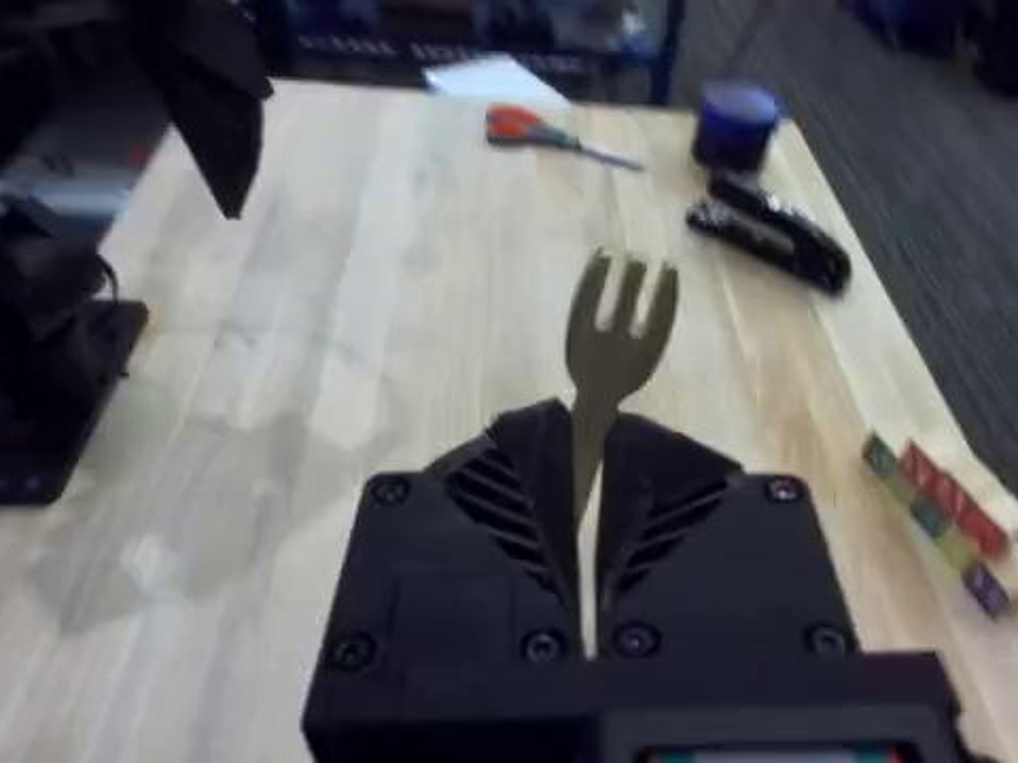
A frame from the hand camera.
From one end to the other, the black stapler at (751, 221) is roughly 17 cm.
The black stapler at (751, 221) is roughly 6 cm across.
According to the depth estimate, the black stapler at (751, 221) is 82 cm from the camera.
